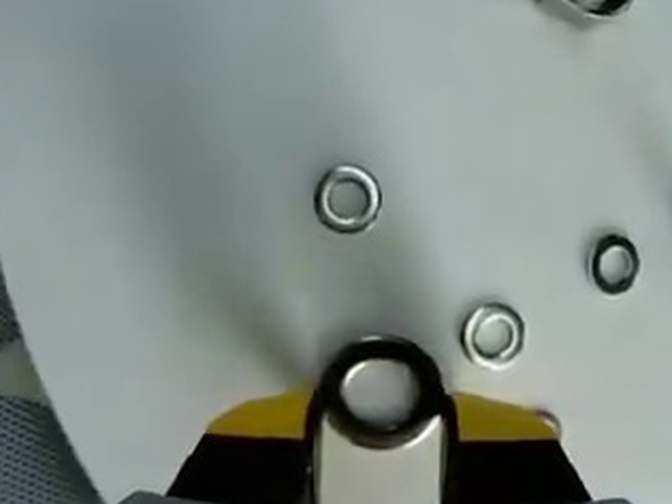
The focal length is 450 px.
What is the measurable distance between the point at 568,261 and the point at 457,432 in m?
0.063

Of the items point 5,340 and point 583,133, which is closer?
point 583,133

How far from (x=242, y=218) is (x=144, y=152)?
40mm

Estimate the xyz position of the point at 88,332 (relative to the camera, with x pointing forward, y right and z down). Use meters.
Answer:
(0.135, -0.083, 0.029)

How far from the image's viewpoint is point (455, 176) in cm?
12.4

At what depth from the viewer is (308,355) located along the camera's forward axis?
0.128 meters

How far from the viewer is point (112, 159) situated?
13.4 centimetres

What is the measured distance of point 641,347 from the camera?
11.8 cm

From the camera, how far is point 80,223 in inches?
5.33

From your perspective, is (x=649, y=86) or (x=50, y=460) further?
(x=50, y=460)

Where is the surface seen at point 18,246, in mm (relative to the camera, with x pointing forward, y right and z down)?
(138, -118, 2)

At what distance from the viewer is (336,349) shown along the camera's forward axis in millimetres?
127

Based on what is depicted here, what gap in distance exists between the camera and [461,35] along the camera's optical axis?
12.4 centimetres

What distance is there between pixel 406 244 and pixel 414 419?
5.1 centimetres

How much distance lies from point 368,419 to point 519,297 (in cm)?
5.6

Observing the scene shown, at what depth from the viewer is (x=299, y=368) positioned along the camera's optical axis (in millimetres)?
128
